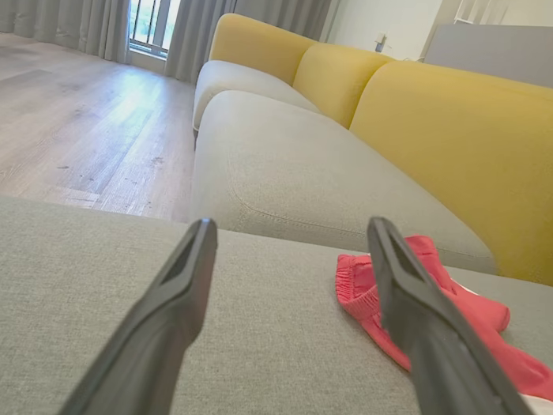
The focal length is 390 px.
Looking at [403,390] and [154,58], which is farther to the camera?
[154,58]

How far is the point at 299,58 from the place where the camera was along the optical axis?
8.733ft

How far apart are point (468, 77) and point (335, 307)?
3.359ft

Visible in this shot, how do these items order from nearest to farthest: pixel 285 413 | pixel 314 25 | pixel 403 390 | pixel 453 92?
1. pixel 285 413
2. pixel 403 390
3. pixel 453 92
4. pixel 314 25

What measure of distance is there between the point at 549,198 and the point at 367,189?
1.126ft

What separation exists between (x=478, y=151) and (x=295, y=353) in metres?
0.830

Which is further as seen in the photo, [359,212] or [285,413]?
[359,212]

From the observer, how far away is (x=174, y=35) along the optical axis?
3312 mm

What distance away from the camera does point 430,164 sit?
1.071 m

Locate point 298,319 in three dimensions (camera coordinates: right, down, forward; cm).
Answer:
(1.7, 8.7, 30.1)

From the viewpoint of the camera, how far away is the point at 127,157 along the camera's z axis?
149.8 cm

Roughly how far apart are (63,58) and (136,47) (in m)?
0.770

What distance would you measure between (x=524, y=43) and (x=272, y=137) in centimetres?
96.7

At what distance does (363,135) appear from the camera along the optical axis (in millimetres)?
1534

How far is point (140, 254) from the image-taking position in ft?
1.088

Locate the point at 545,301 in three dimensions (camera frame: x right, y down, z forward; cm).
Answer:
(36.2, 12.7, 50.4)

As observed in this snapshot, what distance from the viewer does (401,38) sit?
6.603ft

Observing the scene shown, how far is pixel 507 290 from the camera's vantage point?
0.497m

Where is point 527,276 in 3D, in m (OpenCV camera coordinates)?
(0.489, 0.135, 0.733)

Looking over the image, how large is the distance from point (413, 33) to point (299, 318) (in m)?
1.993

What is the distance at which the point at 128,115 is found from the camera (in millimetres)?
2013

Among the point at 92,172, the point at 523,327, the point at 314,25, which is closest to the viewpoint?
the point at 523,327
